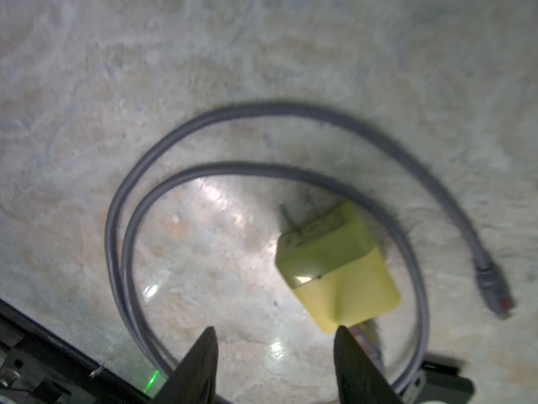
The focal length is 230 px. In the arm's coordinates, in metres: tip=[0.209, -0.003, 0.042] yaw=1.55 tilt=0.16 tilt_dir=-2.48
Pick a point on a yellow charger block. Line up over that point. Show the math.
Yellow charger block: at (330, 263)
Where the gripper would land: (281, 278)
Gap right in the image ≈ 0.021 m
Gap up in the image ≈ 0.027 m
Image right, in the arm's axes = (cos(yaw), sin(yaw)) = (cos(1.55), sin(1.55)) = (0.021, 1.000)
Image up, in the arm's axes = (-sin(yaw), cos(yaw)) = (-1.000, 0.021)
Move = gap right * image right + gap up * image up = 0.021 * (0.021, 1.000) + 0.027 * (-1.000, 0.021) = (-0.027, 0.022) m
Target = tip + move = (0.209, -0.003) + (-0.027, 0.022) = (0.182, 0.019) m
Distance to move = sqrt((-0.027)^2 + 0.022^2) = 0.035 m
Already lined up (within 0.02 m)? 0.035 >= 0.02, so no
